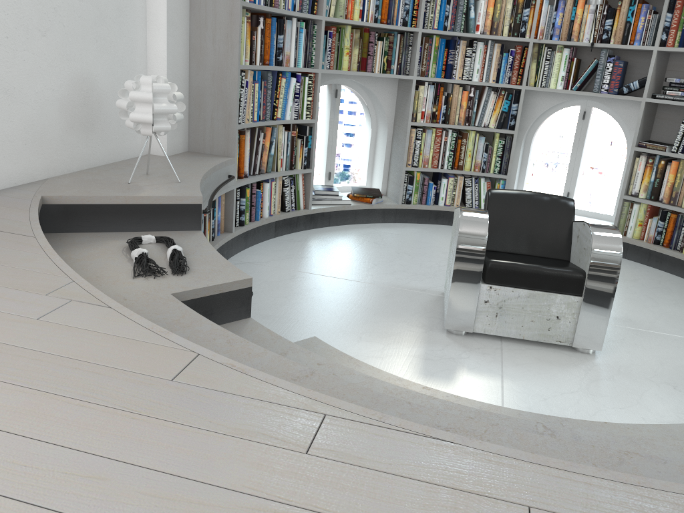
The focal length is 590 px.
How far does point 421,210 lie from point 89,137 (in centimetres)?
302

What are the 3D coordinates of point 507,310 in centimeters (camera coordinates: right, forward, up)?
(87, 312, -38)

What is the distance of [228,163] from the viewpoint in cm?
380

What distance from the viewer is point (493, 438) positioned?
1.46 meters

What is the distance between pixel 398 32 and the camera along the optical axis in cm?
512

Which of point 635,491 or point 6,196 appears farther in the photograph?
point 6,196

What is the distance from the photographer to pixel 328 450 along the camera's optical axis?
1088 millimetres

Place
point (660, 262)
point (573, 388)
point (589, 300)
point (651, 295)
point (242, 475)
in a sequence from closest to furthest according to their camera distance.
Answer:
1. point (242, 475)
2. point (573, 388)
3. point (589, 300)
4. point (651, 295)
5. point (660, 262)

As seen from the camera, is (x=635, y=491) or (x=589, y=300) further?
(x=589, y=300)

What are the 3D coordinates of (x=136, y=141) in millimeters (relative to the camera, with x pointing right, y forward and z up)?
(-1248, 3599, 592)

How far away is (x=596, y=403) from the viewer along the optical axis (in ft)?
8.71

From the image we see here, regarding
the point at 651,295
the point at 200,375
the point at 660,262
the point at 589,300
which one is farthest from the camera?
the point at 660,262

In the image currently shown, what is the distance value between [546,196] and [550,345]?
89 centimetres

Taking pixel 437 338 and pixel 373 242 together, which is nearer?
pixel 437 338

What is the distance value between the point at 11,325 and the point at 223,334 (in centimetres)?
61

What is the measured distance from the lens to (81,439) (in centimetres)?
106

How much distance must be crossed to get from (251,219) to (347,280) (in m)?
0.95

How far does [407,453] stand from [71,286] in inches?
43.4

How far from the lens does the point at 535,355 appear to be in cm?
306

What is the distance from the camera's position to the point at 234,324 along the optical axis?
2323mm

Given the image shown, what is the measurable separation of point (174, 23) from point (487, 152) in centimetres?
289

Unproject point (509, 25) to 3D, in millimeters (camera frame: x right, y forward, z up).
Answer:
(1398, 4948, 1780)

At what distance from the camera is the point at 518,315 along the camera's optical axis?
311 cm
